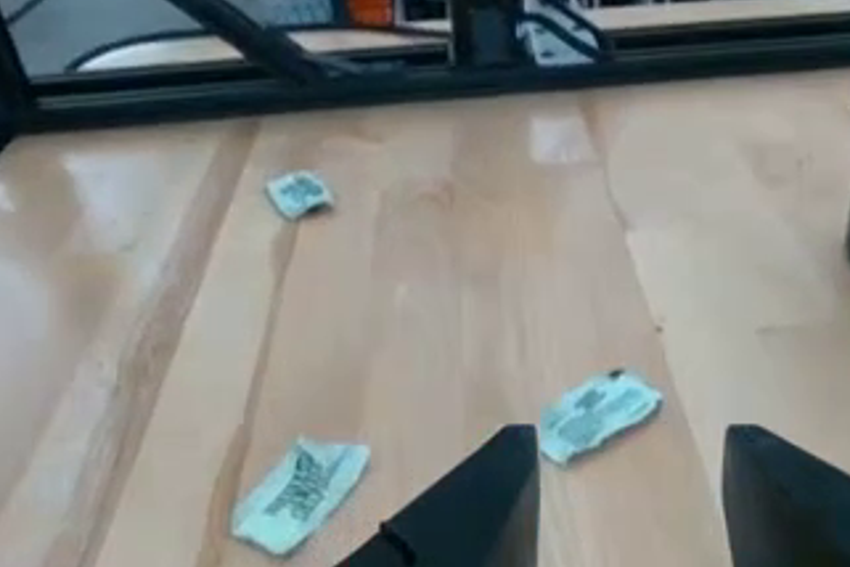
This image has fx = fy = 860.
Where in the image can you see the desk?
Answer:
(485, 253)
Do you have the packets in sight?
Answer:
Yes
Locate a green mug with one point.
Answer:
I can't spot any green mug.
